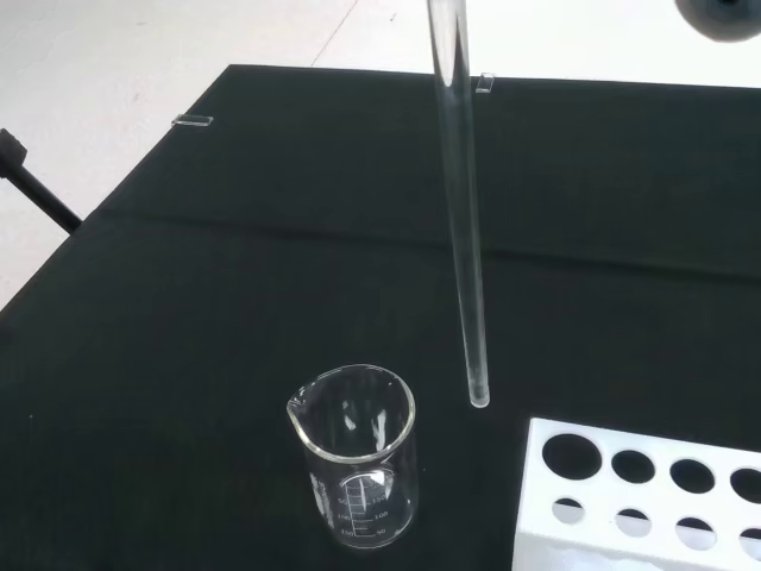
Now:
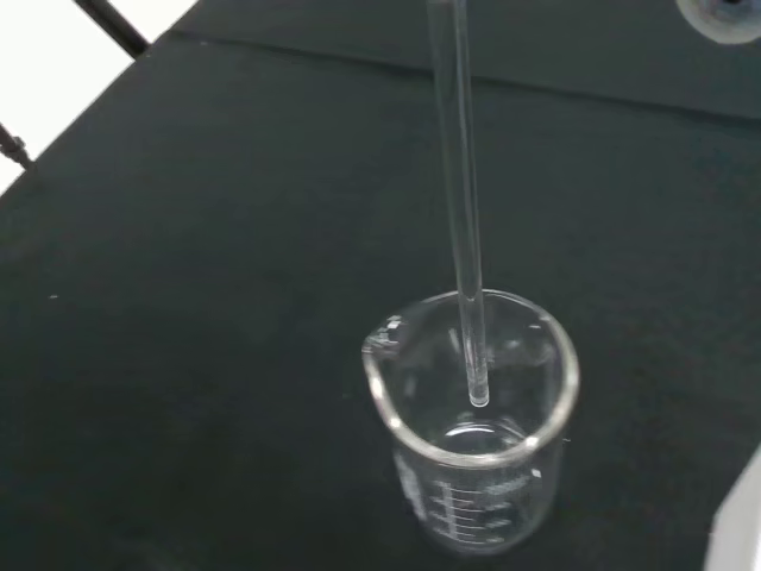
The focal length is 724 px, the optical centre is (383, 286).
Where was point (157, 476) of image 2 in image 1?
[133, 535]
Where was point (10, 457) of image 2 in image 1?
[11, 538]
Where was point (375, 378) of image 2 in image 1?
[295, 423]
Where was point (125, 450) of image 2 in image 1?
[105, 521]
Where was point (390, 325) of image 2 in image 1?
[300, 393]
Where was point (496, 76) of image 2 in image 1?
[357, 233]
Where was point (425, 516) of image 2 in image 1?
[334, 525]
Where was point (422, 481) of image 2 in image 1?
[330, 488]
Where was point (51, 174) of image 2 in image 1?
[13, 327]
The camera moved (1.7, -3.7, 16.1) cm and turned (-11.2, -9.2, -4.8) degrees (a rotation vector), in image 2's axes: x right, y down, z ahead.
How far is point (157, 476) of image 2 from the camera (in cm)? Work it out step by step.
Same point in image 1: (133, 535)
Lens distortion: small
Without the rotation = (133, 535) rotated by (11.2, 9.2, 4.8) degrees = (253, 363)
Disparity in y = 363 - 476 = -113 px
Pixels from centre = 363 - 286 = 77 px
Depth = (focal length * move down - pixels from centre * move ahead) / disparity = (724 * (-3.7) - 77 * 16.1) / (-113) = (-2678.8 - 1239.7) / (-113) = -3918.5 / (-113) = 34.7 cm
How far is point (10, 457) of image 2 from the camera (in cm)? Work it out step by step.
Same point in image 1: (11, 538)
Lens distortion: small
Without the rotation = (11, 538) rotated by (11.2, 9.2, 4.8) degrees = (148, 353)
Disparity in x = 148 - 10 = 138 px
Pixels from centre = 148 - 383 = -235 px
Depth = (focal length * move right - pixels from centre * move ahead) / disparity = (724 * 1.7 - (-235) * 16.1) / 138 = (1230.8 - (-3783.5)) / 138 = 5014.3 / 138 = 36.3 cm
